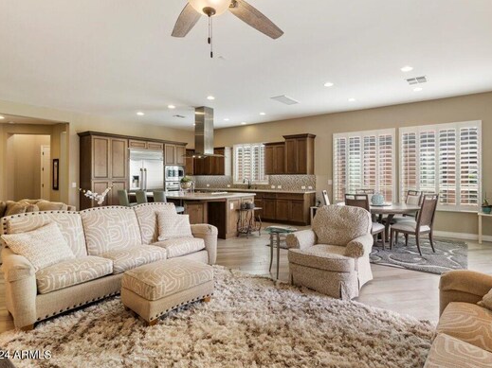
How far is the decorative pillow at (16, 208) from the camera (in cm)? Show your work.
Edge pixels: (5, 209), (29, 204)
True size: about 38.0 cm
Size in pixels = sqrt((29 - 5)^2 + (209 - 204)^2) = 25 px
Focal length: about 300 px
Depth = focal length * true size / size in pixels = 300 * 38.0 / 25 = 456.0 cm
